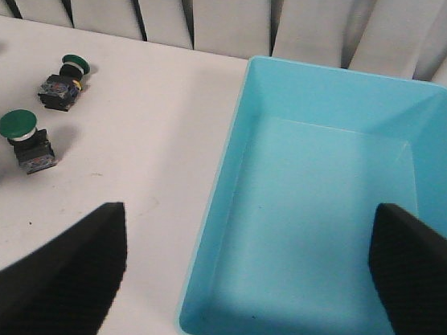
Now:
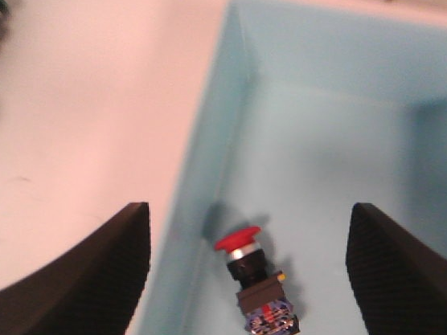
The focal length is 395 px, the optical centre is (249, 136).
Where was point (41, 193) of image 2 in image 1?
[111, 183]
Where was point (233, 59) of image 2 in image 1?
[249, 92]
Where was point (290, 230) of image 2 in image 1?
[287, 207]
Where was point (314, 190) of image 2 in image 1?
[302, 182]
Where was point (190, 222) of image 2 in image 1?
[226, 181]
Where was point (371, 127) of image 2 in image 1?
[338, 145]
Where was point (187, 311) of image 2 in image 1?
[218, 256]
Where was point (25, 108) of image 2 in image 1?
[99, 131]
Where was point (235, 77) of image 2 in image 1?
[249, 106]
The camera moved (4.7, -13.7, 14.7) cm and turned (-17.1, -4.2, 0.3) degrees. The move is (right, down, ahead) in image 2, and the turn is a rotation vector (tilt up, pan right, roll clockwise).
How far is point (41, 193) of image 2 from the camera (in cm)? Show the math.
Match in image 1: (111, 183)
Lens distortion: small
With the camera's turn undone = (111, 183) rotated by (17.1, 4.2, -0.3) degrees = (142, 65)
Disparity in y = 65 - 193 = -128 px
Pixels from centre = 65 - 136 = -71 px
Depth = (focal length * move down - pixels from centre * move ahead) / disparity = (395 * (-13.7) - (-71) * 14.7) / (-128) = (-5411.5 - (-1043.7)) / (-128) = -4367.8 / (-128) = 34.1 cm
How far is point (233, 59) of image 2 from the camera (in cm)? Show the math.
Match in image 1: (249, 92)
Lens distortion: small
With the camera's turn undone = (249, 92) rotated by (17.1, 4.2, -0.3) degrees = (279, -36)
Disparity in y = -36 - 59 = -95 px
Pixels from centre = -36 - 136 = -172 px
Depth = (focal length * move down - pixels from centre * move ahead) / disparity = (395 * (-13.7) - (-172) * 14.7) / (-95) = (-5411.5 - (-2528.4)) / (-95) = -2883.1 / (-95) = 30.3 cm
